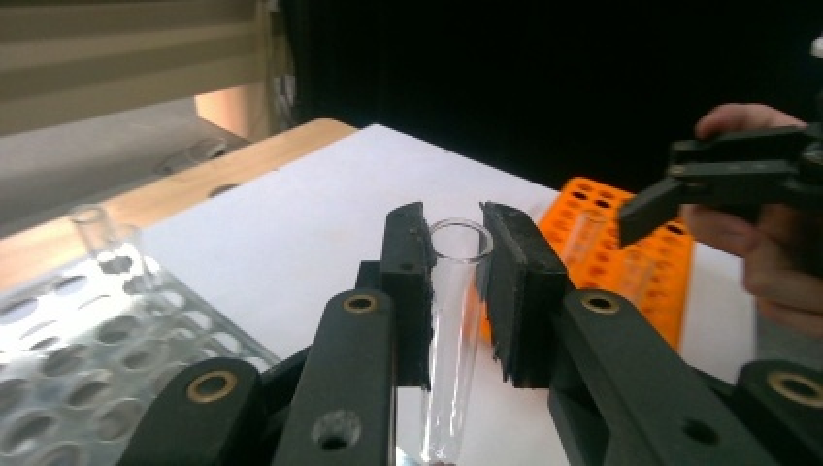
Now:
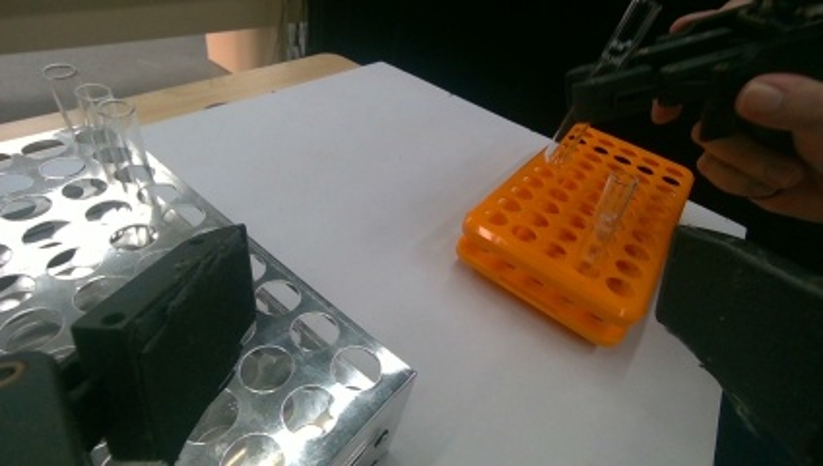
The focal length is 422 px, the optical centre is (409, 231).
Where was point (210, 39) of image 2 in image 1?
[199, 99]
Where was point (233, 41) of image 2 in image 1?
[223, 98]
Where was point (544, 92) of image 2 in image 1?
[532, 126]
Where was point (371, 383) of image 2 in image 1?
out of view
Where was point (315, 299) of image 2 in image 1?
hidden
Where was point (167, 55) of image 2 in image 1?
[158, 116]
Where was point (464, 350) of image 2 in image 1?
[501, 438]
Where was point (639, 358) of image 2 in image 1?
hidden
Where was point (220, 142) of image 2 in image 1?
[231, 232]
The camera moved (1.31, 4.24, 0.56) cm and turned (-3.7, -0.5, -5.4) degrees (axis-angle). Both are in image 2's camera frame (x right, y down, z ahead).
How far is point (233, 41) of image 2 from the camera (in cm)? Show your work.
In image 1: (223, 98)
Lens distortion: small
Corrected for the turn = (223, 98) rotated by (3.7, 0.5, 5.4) degrees = (238, 51)
Disparity in y = 51 - 41 = 10 px
Pixels from centre = 51 - 231 = -180 px
Depth = (focal length * move down - pixels from centre * move ahead) / disparity = (422 * 4.24 - (-180) * 0.56) / 10 = (1789.28 - (-100.8)) / 10 = 1890.08 / 10 = 189.0 cm
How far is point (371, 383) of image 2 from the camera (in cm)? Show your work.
In image 1: out of view, so can't triangulate
Estimated depth: about 15.6 cm
